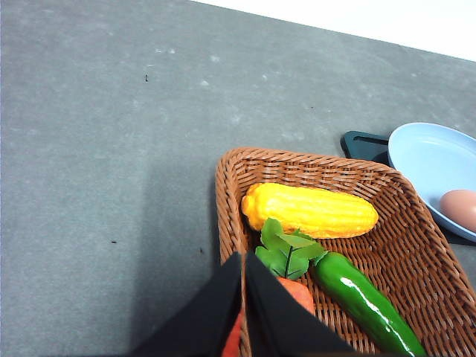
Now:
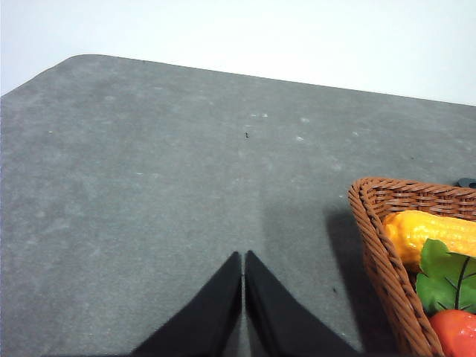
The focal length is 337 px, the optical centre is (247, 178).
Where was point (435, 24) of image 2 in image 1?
out of view
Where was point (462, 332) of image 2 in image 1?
hidden
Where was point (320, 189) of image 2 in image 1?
[213, 144]
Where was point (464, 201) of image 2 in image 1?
[326, 168]
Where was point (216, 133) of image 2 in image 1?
[111, 75]
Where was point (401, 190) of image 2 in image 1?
[271, 160]
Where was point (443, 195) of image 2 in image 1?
[308, 164]
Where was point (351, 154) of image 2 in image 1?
[253, 103]
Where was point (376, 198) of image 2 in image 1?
[246, 168]
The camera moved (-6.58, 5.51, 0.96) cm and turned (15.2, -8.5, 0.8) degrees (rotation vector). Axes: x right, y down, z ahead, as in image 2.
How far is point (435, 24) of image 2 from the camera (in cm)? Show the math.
Match in image 1: out of view, so can't triangulate
Depth: about 67.2 cm
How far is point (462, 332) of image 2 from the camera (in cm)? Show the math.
Match in image 1: hidden, so can't triangulate
Depth: about 19.4 cm
